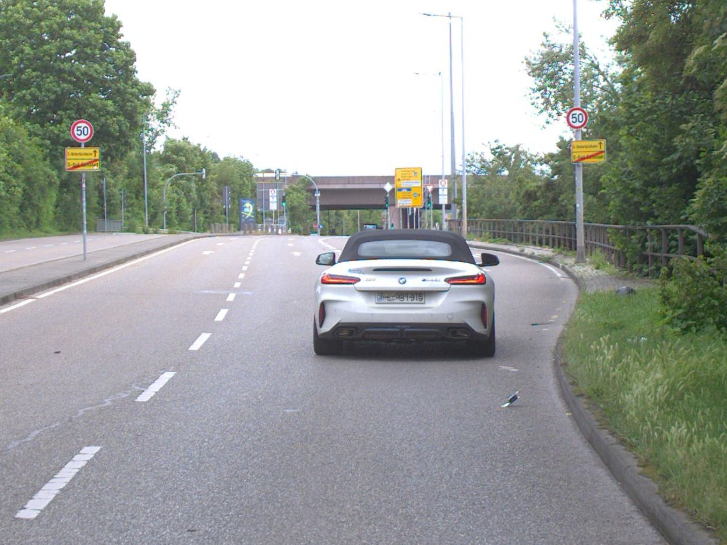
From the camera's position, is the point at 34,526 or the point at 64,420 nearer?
the point at 34,526

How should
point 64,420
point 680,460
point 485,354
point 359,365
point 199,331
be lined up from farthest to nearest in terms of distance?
point 199,331
point 485,354
point 359,365
point 64,420
point 680,460

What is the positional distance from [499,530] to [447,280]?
10085 millimetres

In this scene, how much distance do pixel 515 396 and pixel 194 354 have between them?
164 inches

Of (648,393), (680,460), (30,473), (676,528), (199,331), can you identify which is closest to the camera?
(676,528)

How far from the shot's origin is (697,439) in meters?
10.6

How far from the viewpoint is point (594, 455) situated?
39.2 feet

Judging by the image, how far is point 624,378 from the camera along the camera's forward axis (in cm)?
1450

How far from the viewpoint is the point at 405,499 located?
33.3 ft

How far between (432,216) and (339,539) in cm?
1162

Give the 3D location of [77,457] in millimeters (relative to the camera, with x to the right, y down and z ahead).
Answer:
(-1654, 1062, 11526)

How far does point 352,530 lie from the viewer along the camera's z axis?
364 inches

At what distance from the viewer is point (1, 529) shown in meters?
9.11

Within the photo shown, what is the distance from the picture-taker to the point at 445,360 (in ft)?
60.8

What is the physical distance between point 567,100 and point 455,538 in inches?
2201

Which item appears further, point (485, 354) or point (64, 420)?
point (485, 354)

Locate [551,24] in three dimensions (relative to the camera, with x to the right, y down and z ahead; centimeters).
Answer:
(600, -786, 6377)

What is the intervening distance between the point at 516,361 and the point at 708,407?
6365 millimetres

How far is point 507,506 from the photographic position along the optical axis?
32.7ft

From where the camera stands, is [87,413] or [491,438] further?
[87,413]

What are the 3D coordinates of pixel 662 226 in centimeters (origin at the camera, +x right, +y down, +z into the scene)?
(592, -90, 3959)

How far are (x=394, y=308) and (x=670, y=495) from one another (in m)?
9.76

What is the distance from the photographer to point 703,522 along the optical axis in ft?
29.3
